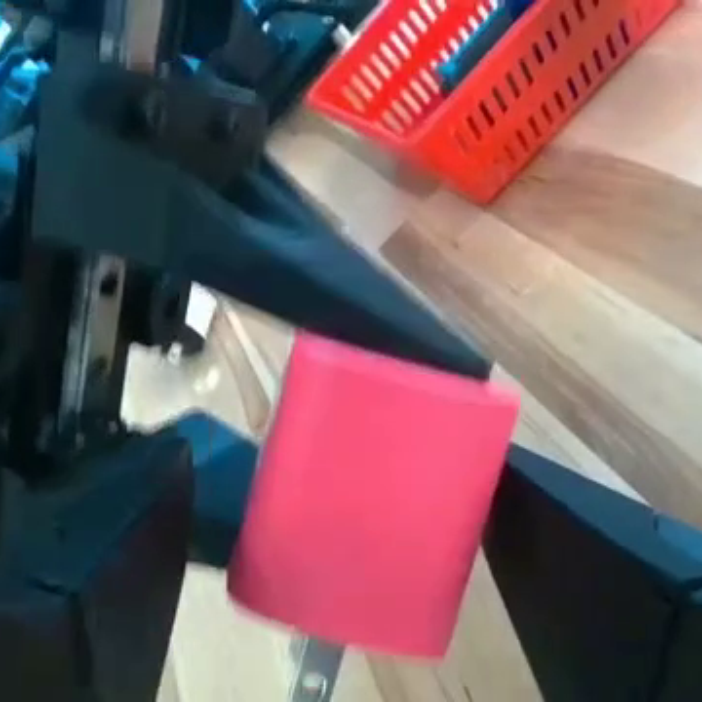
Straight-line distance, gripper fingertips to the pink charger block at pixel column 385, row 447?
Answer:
0.027 m
